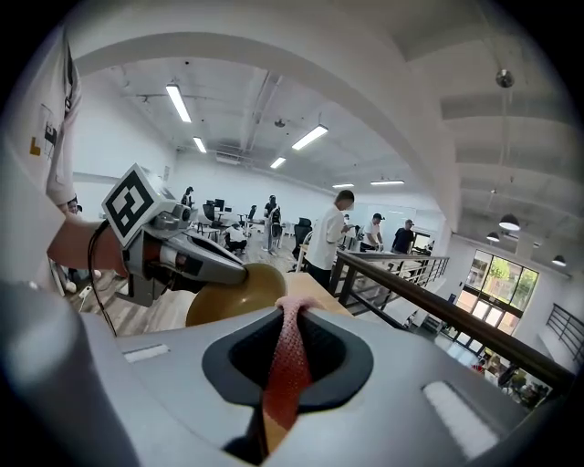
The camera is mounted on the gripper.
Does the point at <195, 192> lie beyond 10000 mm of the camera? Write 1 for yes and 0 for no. 0
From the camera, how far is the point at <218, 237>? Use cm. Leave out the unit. 384
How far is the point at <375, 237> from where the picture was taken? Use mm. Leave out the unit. 3145
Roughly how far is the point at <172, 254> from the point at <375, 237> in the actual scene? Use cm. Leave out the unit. 377
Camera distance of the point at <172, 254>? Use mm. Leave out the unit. 123
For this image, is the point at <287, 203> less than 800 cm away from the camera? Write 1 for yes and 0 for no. 1
